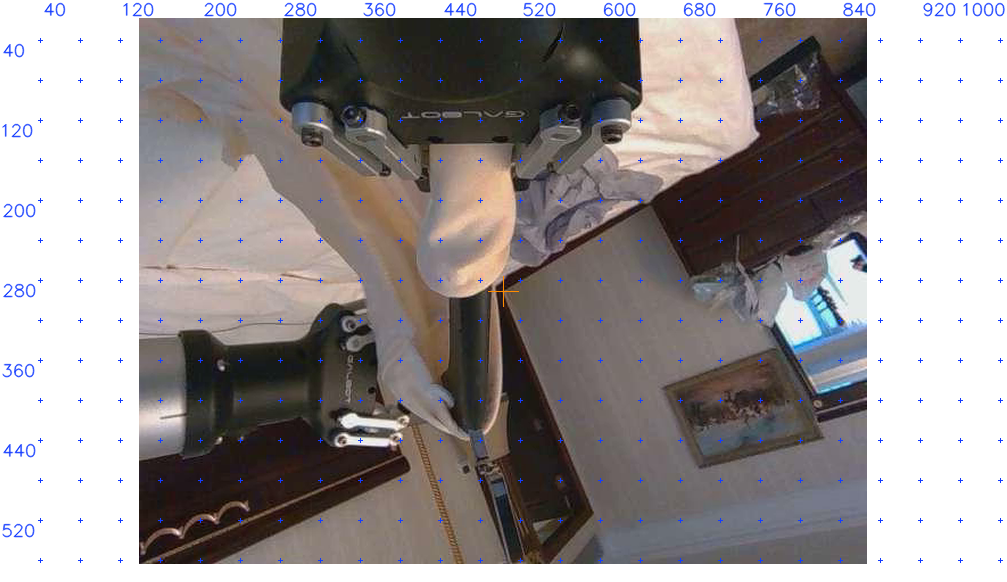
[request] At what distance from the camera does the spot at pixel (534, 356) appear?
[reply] approximately 13 ft
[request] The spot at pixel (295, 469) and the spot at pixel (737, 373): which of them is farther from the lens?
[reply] the spot at pixel (737, 373)
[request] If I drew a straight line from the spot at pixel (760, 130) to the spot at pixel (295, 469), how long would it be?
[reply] approximately 10 ft
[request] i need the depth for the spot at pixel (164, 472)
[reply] approximately 5 ft
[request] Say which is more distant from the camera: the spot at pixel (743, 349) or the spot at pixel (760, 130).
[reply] the spot at pixel (743, 349)
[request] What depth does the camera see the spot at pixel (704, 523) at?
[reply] approximately 11 ft
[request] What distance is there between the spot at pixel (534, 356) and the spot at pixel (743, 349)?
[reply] approximately 5 ft
